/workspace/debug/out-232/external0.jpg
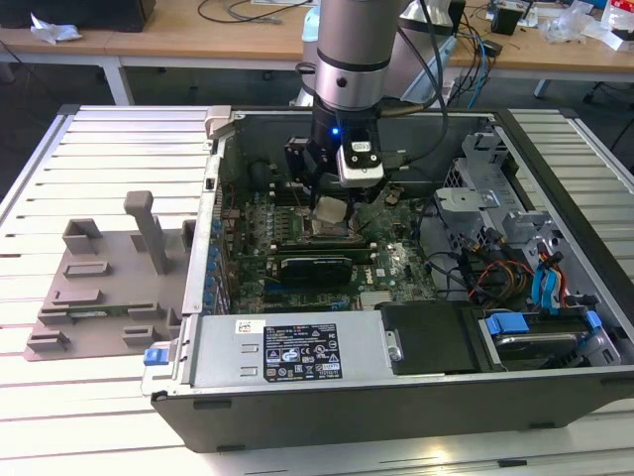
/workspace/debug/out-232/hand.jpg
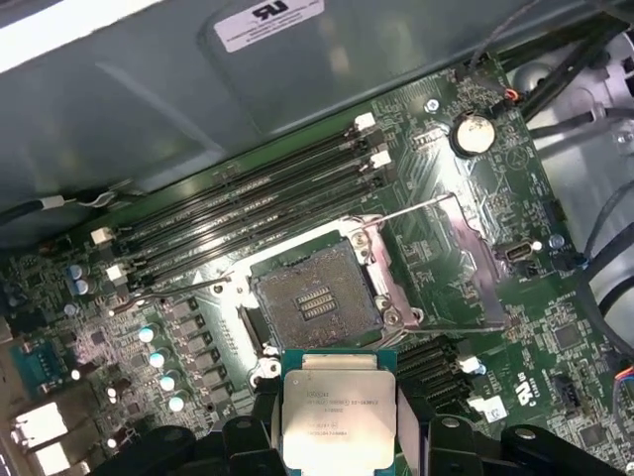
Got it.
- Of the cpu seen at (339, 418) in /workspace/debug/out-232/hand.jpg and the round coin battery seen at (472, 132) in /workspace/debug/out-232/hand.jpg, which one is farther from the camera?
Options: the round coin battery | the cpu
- the round coin battery
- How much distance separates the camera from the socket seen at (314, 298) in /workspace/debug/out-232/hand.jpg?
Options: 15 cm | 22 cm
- 22 cm
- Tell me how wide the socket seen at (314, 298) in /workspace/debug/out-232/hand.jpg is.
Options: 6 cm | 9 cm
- 6 cm
